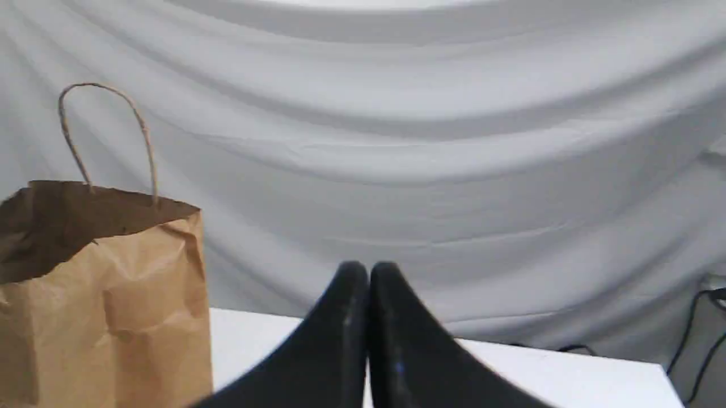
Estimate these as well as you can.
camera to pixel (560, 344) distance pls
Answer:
1.38 meters
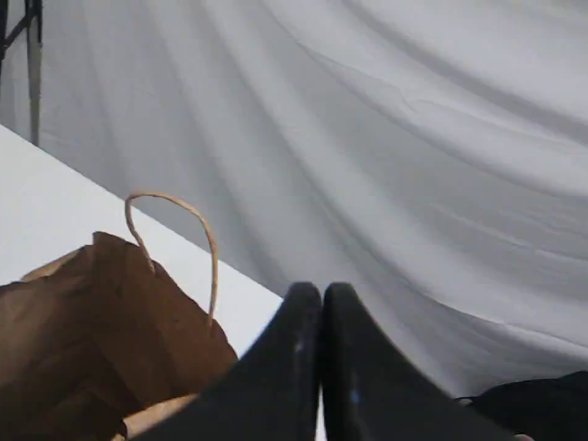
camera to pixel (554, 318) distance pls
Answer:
1.23 meters
